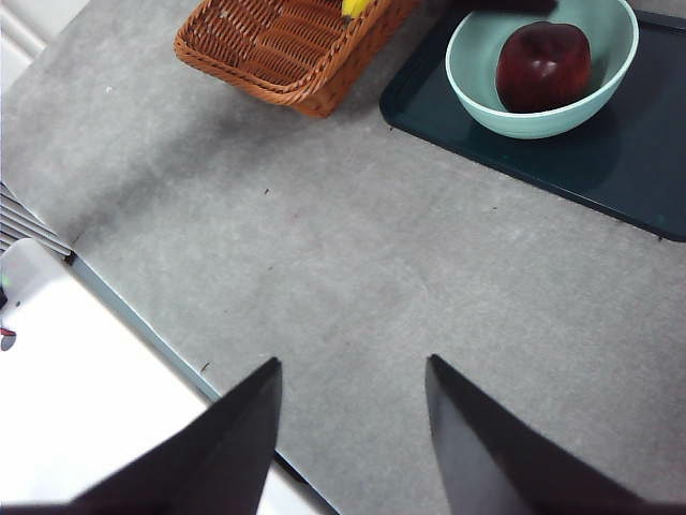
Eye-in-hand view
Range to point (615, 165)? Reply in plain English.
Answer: 32.8 centimeters, roughly.
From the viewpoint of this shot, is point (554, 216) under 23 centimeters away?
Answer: no
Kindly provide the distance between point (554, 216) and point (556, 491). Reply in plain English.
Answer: Just about 29.1 centimeters.
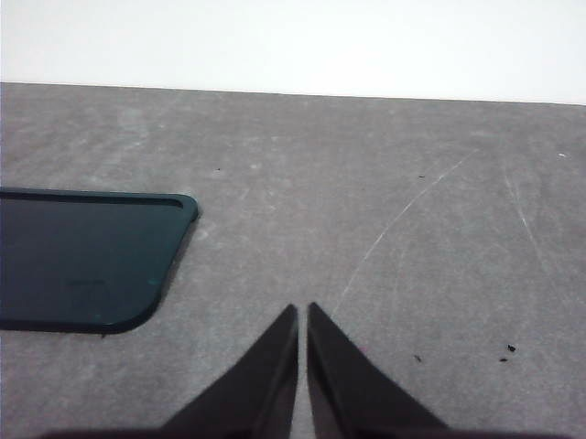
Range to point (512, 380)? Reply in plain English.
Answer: 24.3 centimeters, roughly.
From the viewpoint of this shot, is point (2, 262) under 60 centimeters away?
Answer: yes
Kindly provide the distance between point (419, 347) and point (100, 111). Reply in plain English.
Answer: Just about 54.6 centimeters.
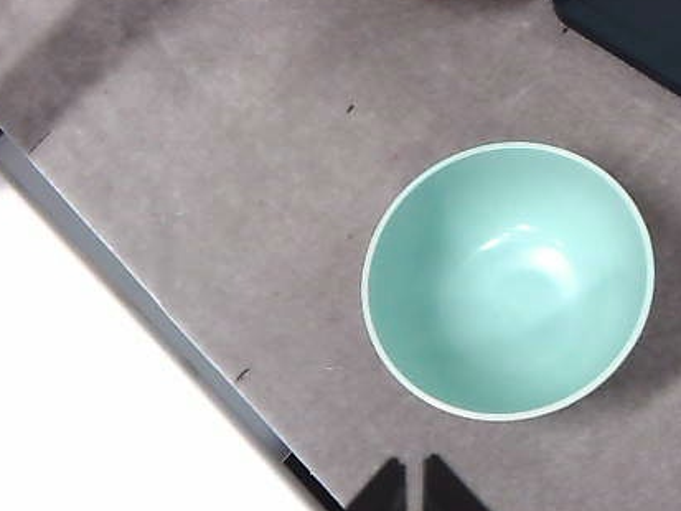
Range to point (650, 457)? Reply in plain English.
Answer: 30.3 centimeters, roughly.
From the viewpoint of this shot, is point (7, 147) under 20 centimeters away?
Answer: no
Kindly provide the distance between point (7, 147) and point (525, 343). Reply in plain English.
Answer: Just about 37.2 centimeters.
